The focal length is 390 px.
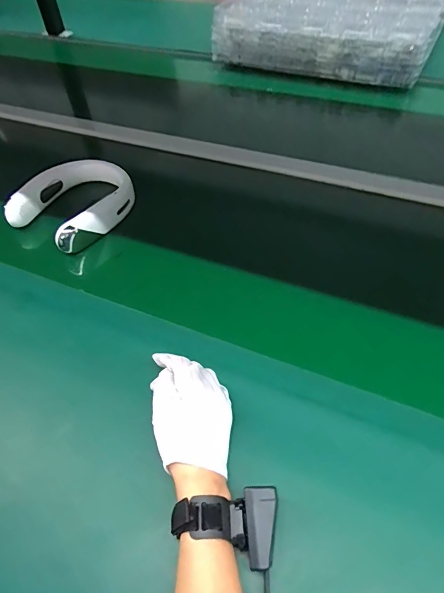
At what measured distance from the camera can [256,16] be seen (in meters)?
1.060

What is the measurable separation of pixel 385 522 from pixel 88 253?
0.575m

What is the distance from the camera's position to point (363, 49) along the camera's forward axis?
936 mm

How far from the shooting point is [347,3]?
1.016 m

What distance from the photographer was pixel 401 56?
0.908 metres

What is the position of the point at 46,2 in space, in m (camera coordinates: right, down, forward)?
(-0.487, -0.804, 1.139)

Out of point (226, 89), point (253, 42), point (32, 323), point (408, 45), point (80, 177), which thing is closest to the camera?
point (32, 323)

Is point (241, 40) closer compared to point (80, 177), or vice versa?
point (80, 177)

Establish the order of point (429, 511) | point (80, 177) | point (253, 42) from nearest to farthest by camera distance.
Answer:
point (429, 511)
point (80, 177)
point (253, 42)

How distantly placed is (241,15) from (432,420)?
105.1cm

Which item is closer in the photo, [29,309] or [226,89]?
[29,309]

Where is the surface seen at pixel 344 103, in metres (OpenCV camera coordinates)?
(0.306, -0.480, 1.051)

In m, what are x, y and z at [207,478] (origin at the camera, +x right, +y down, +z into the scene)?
(-0.014, 0.177, 0.367)

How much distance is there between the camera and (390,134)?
41.98 inches

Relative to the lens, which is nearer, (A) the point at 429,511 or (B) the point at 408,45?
(A) the point at 429,511

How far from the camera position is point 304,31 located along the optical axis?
3.200ft

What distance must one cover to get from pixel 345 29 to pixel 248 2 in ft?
0.975

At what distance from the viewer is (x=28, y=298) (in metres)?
0.587

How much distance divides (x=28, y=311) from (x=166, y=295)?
0.730 ft

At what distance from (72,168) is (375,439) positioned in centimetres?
69.1

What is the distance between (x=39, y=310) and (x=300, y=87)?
84.8 cm

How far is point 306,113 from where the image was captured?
112.8 cm

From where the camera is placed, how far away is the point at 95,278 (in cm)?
69.9
